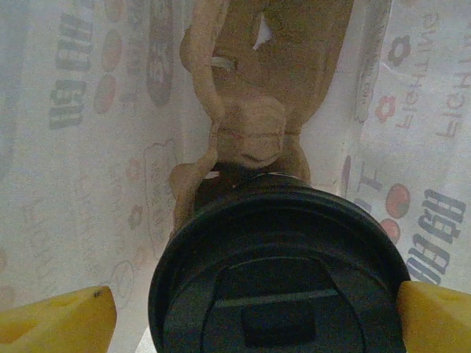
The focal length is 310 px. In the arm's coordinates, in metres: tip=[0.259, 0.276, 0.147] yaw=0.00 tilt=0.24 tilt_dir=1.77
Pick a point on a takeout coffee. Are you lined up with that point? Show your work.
Takeout coffee: pixel (279, 297)
Where the gripper would land: (256, 299)
Gap right in the image ≈ 0.006 m
Gap up in the image ≈ 0.005 m
Image right, in the arm's axes = (cos(yaw), sin(yaw)) = (cos(0.00), sin(0.00)) = (1.000, 0.000)
Image up, in the arm's axes = (-sin(yaw), cos(yaw)) = (0.000, 1.000)
Move = gap right * image right + gap up * image up = 0.006 * (1.000, 0.000) + 0.005 * (0.000, 1.000) = (0.006, 0.005) m
Goal = tip + move = (0.259, 0.276) + (0.006, 0.005) = (0.265, 0.281) m
Length of the move = sqrt(0.006^2 + 0.005^2) = 0.008 m
Lined up (within 0.02 m)? 0.008 < 0.02, so yes
